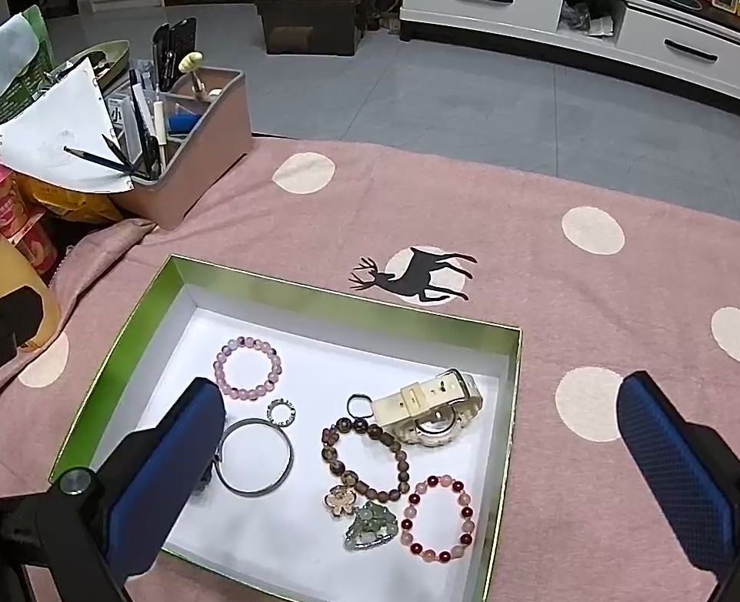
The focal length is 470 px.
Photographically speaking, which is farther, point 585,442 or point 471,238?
point 471,238

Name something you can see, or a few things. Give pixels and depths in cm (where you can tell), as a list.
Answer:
- flower (340, 500): 30.3 cm
- green stone (369, 530): 29.6 cm
- pink dotted cloth (661, 222): 46.3 cm
- brown bead bracelet (365, 460)
- green-rimmed tray (508, 399)

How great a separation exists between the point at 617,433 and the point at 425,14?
1.687m

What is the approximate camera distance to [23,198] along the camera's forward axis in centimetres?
39.2

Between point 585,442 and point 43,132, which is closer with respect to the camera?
point 585,442

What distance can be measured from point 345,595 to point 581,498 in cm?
18.1

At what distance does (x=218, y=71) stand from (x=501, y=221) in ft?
1.198

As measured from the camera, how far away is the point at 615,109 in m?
1.407

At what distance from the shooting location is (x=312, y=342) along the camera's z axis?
390 mm

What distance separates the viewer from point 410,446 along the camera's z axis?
33.7 centimetres

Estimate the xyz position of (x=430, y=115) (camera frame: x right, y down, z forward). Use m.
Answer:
(0.180, -0.569, 1.369)

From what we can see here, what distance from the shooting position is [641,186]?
117.9 centimetres

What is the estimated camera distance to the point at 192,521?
30.3 centimetres

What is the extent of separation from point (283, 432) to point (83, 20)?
10.118 feet

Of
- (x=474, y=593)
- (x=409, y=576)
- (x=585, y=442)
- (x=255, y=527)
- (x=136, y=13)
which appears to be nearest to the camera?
(x=474, y=593)

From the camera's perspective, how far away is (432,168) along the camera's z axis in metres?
0.512

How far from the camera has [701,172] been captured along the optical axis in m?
1.221

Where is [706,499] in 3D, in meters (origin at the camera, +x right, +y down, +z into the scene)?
(0.057, 0.038, 0.063)
